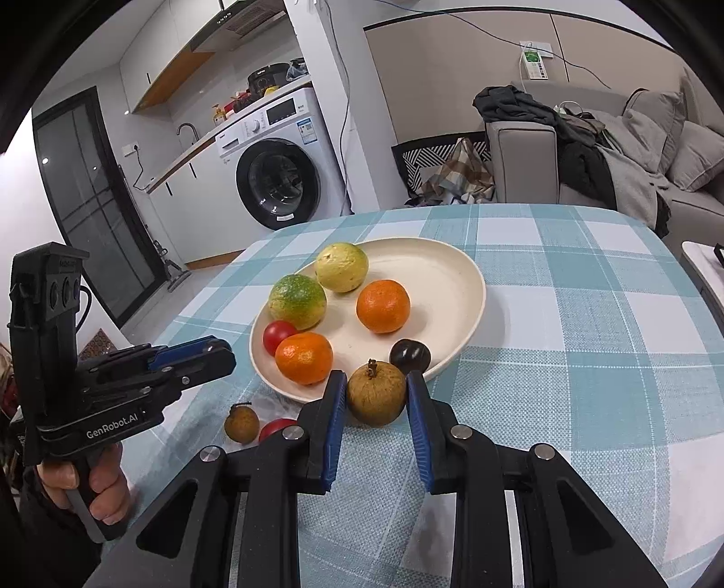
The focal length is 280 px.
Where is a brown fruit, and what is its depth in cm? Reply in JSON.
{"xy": [375, 388], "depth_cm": 10.8}
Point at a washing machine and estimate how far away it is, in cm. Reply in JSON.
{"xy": [277, 154], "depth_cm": 101.6}
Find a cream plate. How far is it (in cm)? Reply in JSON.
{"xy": [443, 282], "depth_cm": 23.7}
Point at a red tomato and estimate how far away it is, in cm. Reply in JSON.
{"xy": [277, 331], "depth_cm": 20.4}
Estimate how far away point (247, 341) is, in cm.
26.2
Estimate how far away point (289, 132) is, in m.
0.948
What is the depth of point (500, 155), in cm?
66.2
